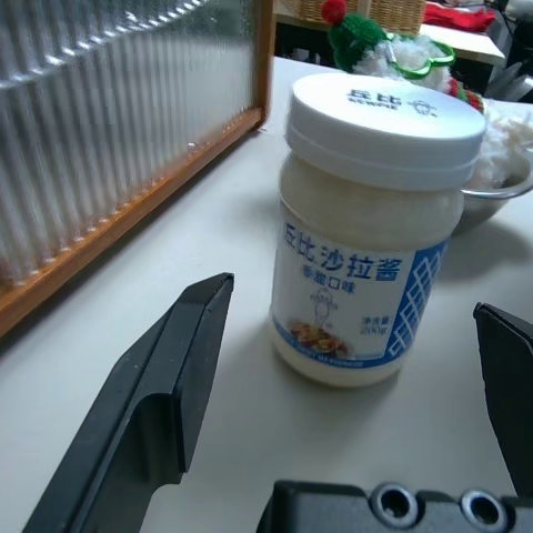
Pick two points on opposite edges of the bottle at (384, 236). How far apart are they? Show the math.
True size ≈ 6.0 cm
Endpoints: (281, 219), (447, 247)
Apparent size = √((447 − 281)² + (247 − 219)²) = 168 px
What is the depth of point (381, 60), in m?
0.249
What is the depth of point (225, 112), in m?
0.337
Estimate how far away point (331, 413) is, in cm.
17.7
